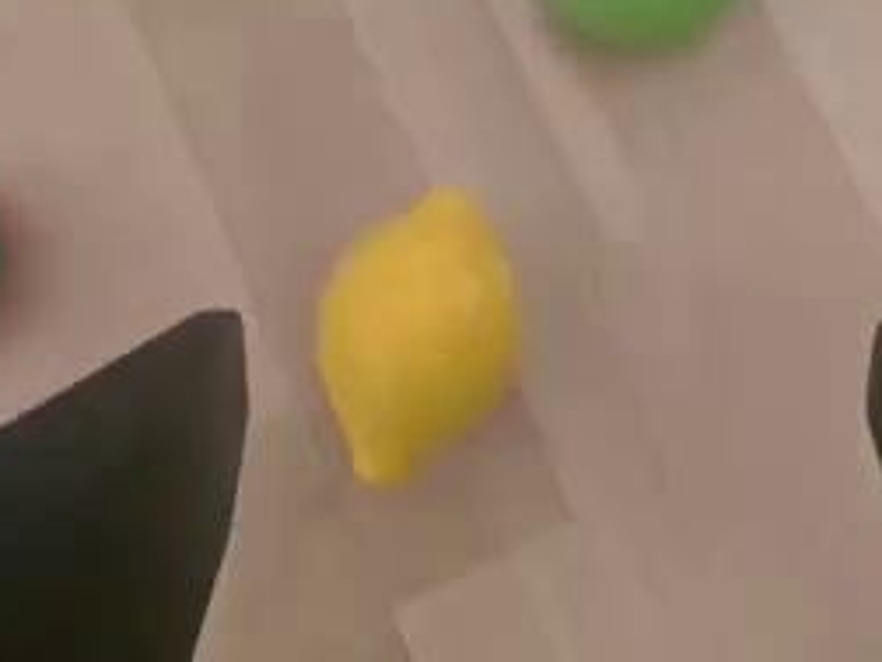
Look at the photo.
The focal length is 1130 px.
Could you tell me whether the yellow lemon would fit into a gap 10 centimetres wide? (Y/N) Y
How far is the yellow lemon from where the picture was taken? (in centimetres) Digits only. 22.3
